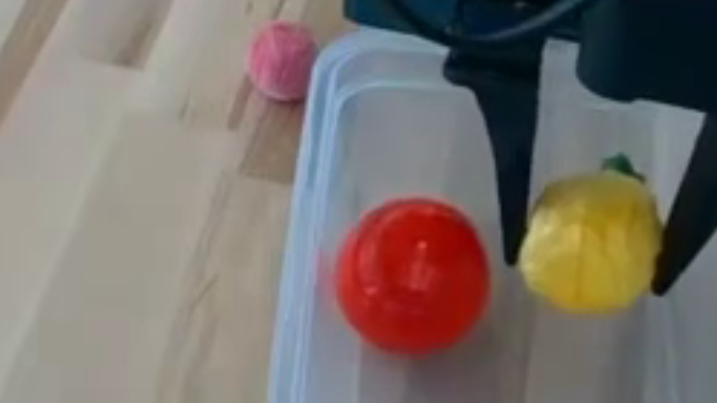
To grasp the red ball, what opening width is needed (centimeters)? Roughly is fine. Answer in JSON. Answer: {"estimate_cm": 6}
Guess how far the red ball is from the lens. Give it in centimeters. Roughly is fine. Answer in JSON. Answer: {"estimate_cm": 33}
